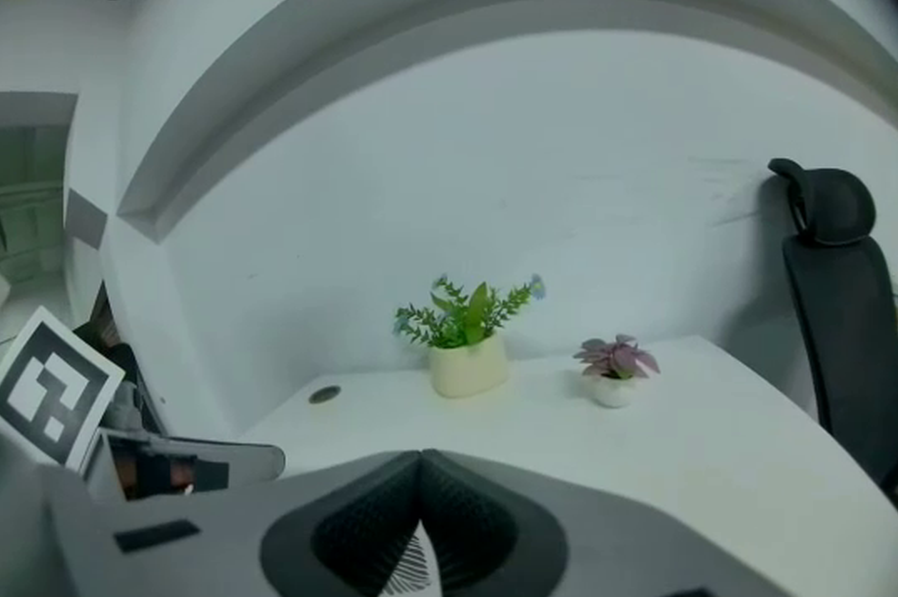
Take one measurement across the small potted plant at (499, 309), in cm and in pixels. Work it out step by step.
Actual size ≈ 19.1 cm
Edge pixels: (429, 359), (541, 280)
Size in the image = √((541 - 429)² + (359 - 280)²) = 137 px
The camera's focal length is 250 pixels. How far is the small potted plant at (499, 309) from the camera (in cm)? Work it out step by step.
Distance from the camera = focal length · actual size / size in the image = 250 · 19.1 / 137 = 34.9 cm
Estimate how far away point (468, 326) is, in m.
0.36
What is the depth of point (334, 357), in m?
0.57
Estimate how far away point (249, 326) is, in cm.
63.8
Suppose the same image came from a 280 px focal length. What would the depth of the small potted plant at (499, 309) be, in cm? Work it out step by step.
Distance from the camera = focal length · actual size / size in the image = 280 · 19.1 / 137 = 39.0 cm
